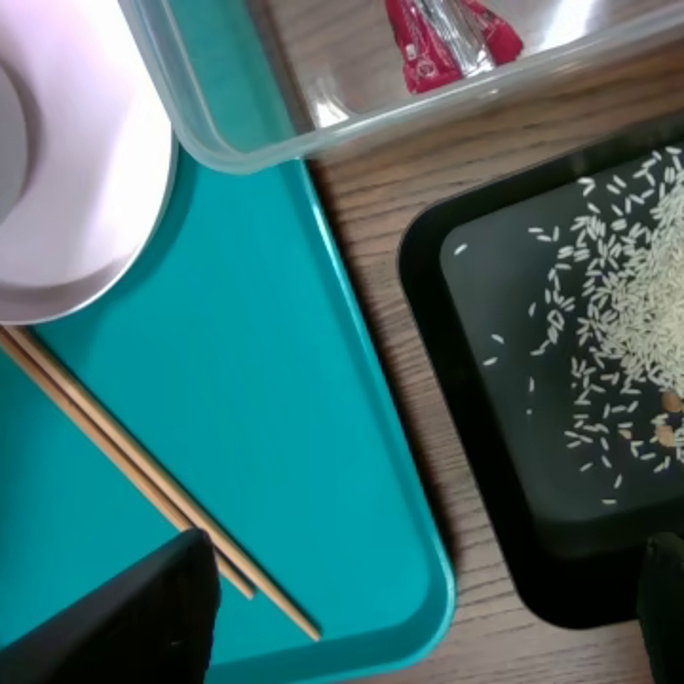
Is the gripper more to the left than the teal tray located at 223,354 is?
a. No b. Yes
a
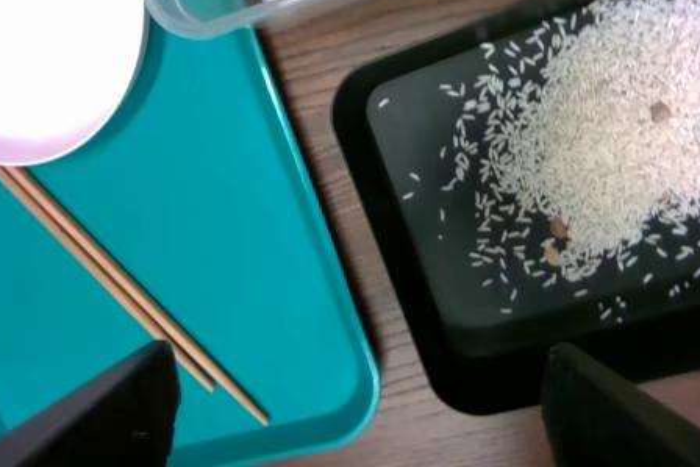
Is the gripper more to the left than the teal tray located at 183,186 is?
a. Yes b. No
b
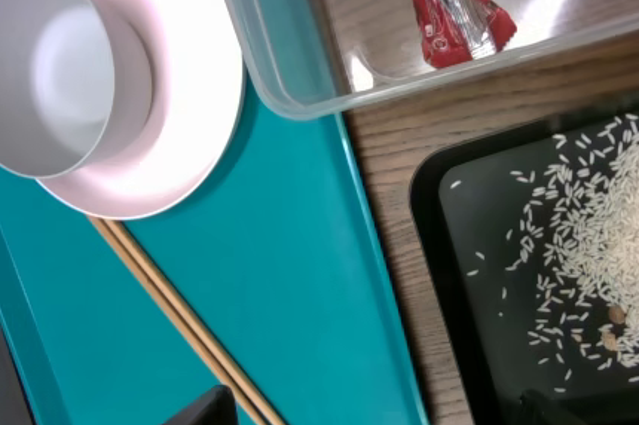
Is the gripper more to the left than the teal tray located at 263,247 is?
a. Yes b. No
b
